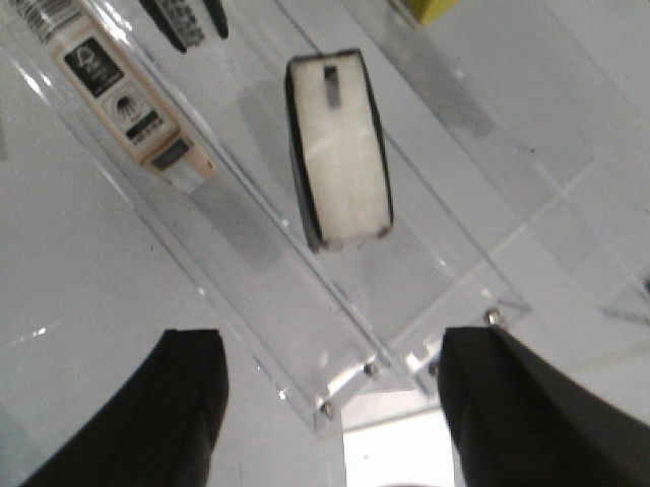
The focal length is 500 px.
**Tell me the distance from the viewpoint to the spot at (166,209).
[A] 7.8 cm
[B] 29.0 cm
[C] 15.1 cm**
[B] 29.0 cm

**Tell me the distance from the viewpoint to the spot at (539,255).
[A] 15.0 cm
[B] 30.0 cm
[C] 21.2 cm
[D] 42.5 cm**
[B] 30.0 cm

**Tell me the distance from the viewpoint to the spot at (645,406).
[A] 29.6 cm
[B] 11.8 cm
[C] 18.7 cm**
[A] 29.6 cm

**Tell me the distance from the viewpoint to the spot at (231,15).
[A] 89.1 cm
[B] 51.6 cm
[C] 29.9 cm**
[C] 29.9 cm

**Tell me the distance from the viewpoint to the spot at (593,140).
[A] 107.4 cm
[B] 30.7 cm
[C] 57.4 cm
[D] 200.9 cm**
[B] 30.7 cm

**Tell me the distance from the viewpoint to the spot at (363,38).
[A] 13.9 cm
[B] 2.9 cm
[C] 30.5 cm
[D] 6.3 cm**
[C] 30.5 cm

